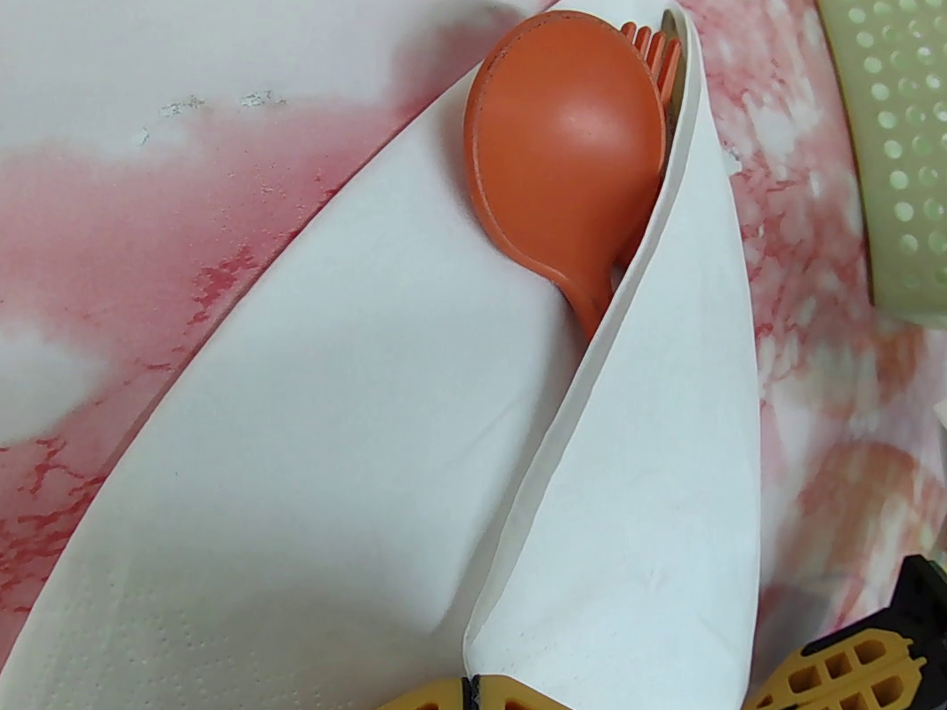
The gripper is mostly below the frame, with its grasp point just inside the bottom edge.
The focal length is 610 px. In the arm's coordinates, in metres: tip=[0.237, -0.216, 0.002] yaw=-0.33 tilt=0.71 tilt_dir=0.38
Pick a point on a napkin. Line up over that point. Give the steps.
Napkin: pixel (383, 489)
Spot straight below the gripper: (437, 681)
Error right in the picture ~ -0.009 m
Error up in the picture ~ 0.034 m
Picture right, in the arm's axes = (cos(yaw), sin(yaw)) = (cos(-0.33), sin(-0.33)) = (0.946, -0.324)
Picture up, in the arm's axes = (-sin(yaw), cos(yaw)) = (0.324, 0.946)
Move = error right * picture right + error up * picture up = -0.009 * (0.946, -0.324) + 0.034 * (0.324, 0.946) = (0.003, 0.035) m
New position = tip + move = (0.237, -0.216) + (0.003, 0.035) = (0.240, -0.181) m
Length of the move = sqrt(0.003**2 + 0.035**2) = 0.035 m
Lined up already (within 0.02 m)? 0.035 >= 0.02, so no
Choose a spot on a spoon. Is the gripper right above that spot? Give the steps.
Spoon: pixel (565, 116)
Spot straight below the gripper: (437, 681)
Error right in the picture ~ 0.014 m
Error up in the picture ~ 0.092 m
Picture right, in the arm's axes = (cos(yaw), sin(yaw)) = (cos(-0.33), sin(-0.33)) = (0.946, -0.324)
Picture up, in the arm's axes = (-sin(yaw), cos(yaw)) = (0.324, 0.946)
Move = error right * picture right + error up * picture up = 0.014 * (0.946, -0.324) + 0.092 * (0.324, 0.946) = (0.043, 0.082) m
New position = tip + move = (0.237, -0.216) + (0.043, 0.082) = (0.280, -0.134) m
Length of the move = sqrt(0.043**2 + 0.082**2) = 0.093 m
Lined up (within 0.02 m)? 0.093 >= 0.02, so no
